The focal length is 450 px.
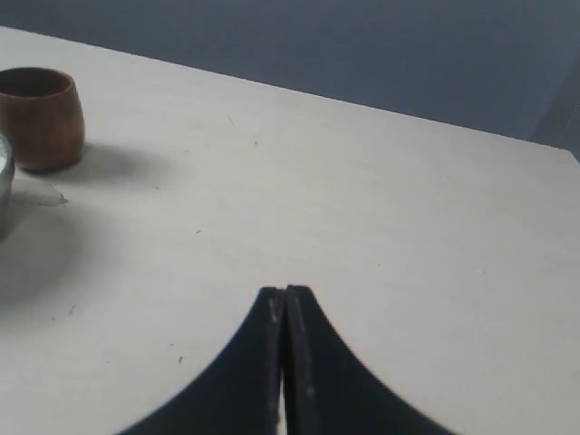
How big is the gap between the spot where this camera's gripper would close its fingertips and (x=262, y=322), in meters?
0.027

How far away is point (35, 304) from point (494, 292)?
359mm

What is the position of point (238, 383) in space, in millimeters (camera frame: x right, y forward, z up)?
(-8, 72, -30)

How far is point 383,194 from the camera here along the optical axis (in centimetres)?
48.1

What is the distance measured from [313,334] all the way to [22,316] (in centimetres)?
27.4

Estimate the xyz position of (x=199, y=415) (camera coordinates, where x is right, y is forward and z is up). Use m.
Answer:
(-0.012, 0.063, -0.030)

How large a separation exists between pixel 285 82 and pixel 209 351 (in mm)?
689

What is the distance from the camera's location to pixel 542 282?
411 millimetres

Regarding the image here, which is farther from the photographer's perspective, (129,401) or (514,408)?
(514,408)

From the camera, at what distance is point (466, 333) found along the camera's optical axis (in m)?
0.347

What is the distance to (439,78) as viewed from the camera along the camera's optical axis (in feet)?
2.859

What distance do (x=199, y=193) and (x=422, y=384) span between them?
0.251 metres

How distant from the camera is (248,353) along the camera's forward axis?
8.2cm

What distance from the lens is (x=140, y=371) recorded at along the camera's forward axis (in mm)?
276

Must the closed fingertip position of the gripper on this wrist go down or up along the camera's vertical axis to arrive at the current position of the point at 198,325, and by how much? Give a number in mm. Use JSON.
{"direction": "down", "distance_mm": 56}

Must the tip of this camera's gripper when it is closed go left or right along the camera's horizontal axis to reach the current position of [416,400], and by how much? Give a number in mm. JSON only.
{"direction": "right", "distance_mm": 84}

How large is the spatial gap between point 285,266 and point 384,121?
1.101 ft

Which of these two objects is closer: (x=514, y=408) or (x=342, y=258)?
(x=514, y=408)

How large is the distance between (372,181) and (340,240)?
0.116 meters

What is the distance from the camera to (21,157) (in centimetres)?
38.7

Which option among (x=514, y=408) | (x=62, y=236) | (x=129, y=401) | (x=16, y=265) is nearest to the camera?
(x=129, y=401)

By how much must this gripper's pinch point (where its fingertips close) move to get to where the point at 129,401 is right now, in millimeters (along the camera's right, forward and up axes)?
(-92, 141, -85)

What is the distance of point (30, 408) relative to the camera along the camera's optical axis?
0.248 metres

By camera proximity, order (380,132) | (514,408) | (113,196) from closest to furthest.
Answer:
1. (514,408)
2. (113,196)
3. (380,132)

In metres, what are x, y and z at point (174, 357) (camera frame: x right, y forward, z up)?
(-0.073, 0.288, -0.101)

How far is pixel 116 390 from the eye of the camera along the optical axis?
0.265 m
